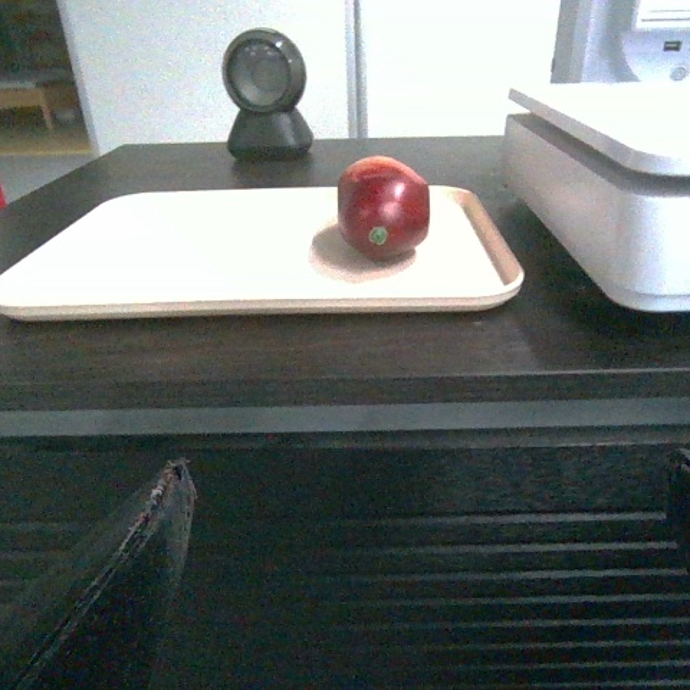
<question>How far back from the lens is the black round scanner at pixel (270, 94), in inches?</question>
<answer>25.9in</answer>
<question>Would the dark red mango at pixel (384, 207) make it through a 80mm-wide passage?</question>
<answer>yes</answer>
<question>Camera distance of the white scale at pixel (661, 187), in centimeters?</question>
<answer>25.8cm</answer>
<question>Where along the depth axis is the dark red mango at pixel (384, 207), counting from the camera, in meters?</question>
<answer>0.350m</answer>
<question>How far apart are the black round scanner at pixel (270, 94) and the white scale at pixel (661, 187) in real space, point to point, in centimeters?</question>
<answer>52.1cm</answer>
